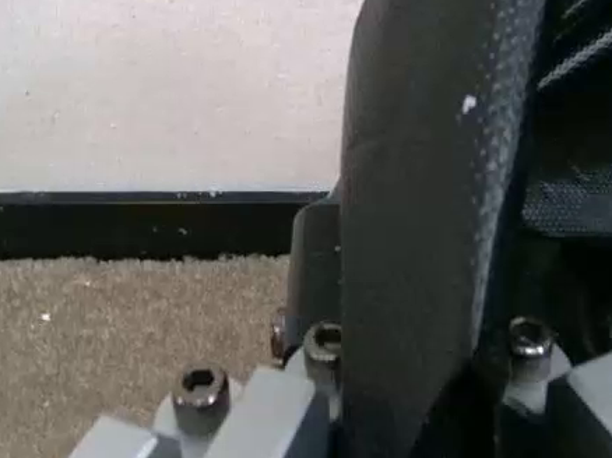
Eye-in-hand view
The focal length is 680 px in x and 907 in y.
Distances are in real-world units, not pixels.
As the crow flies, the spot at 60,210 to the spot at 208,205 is 12.2 cm.
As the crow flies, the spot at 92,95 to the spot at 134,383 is 17.2 cm.
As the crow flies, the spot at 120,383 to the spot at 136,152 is 13.8 cm.
